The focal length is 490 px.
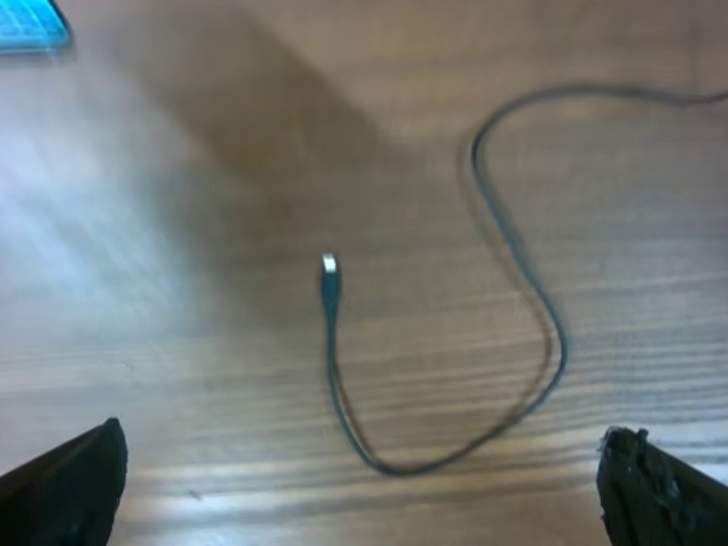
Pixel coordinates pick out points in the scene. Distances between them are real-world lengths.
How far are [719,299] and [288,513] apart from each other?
348 mm

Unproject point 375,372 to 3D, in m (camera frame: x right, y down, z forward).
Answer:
(0.008, 0.072, 0.357)

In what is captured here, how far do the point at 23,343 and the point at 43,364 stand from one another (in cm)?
2.2

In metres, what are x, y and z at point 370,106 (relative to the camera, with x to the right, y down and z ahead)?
(0.005, -0.121, 0.357)

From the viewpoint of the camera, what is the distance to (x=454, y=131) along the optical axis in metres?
0.355

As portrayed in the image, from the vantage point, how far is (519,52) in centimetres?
35.3

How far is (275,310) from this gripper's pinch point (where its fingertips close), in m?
0.272

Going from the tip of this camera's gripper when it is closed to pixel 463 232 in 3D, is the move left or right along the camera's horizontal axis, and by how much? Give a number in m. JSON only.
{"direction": "right", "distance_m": 0.072}

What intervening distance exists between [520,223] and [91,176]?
31.7 centimetres

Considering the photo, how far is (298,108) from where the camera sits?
35.8 centimetres

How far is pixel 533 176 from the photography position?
353mm

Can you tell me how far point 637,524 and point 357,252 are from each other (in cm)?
28.5

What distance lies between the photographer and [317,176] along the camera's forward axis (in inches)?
14.08

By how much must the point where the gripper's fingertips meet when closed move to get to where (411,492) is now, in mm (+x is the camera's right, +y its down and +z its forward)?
(35, 125, 263)

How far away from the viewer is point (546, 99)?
353 millimetres

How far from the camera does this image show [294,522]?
36.1 cm

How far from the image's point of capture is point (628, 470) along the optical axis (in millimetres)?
86

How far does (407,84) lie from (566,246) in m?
0.164

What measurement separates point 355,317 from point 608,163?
21.4cm

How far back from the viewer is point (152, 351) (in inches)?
14.24

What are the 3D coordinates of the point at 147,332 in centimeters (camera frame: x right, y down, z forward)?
(-15.9, 4.4, 36.2)

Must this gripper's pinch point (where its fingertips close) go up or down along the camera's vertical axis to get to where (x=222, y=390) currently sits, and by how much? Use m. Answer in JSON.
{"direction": "down", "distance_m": 0.051}
